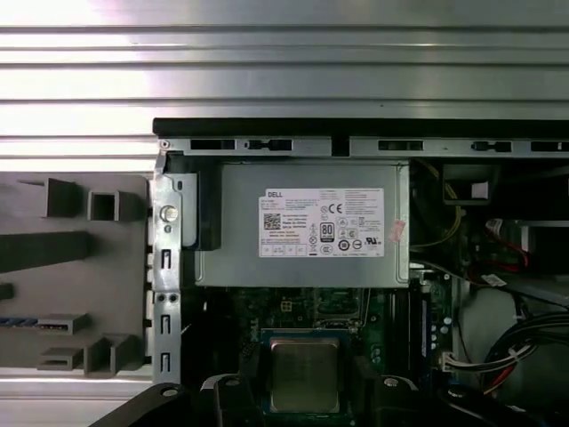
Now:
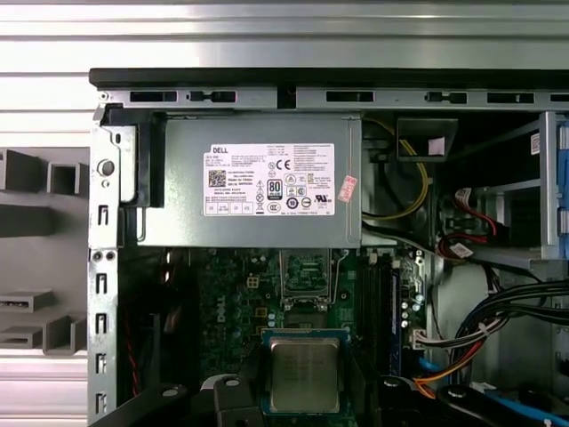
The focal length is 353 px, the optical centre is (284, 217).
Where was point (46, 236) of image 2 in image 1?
[82, 259]
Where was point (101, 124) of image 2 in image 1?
[164, 172]
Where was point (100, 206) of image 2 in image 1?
[163, 250]
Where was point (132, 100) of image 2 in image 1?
[192, 147]
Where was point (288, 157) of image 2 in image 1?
[340, 201]
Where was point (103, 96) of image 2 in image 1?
[164, 144]
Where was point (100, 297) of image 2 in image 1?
[164, 337]
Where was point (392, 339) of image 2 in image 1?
[422, 362]
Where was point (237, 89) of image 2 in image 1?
[293, 138]
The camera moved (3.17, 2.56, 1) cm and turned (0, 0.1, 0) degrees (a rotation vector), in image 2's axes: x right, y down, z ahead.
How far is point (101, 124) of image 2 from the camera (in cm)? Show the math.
In image 1: (164, 172)
Lens distortion: small
Without the rotation = (164, 172) rotated by (0, -0.1, 0) degrees = (163, 172)
Shift in x = 163 - 101 = 62 px
Pixels from centre = 163 - 284 = -121 px
Depth = (focal length * move right - pixels from centre * move ahead) / shift = (353 * 3.17 - (-121) * 1) / 62 = (1119.01 - (-121)) / 62 = 1240.01 / 62 = 20.0 cm
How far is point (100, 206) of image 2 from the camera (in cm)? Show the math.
In image 1: (163, 250)
Lens distortion: small
Without the rotation = (163, 250) rotated by (0, -0.1, 0) degrees = (162, 250)
Shift in x = 162 - 100 = 62 px
Pixels from centre = 162 - 284 = -122 px
Depth = (focal length * move right - pixels from centre * move ahead) / shift = (353 * 3.17 - (-122) * 1) / 62 = (1119.01 - (-122)) / 62 = 1241.01 / 62 = 20.0 cm
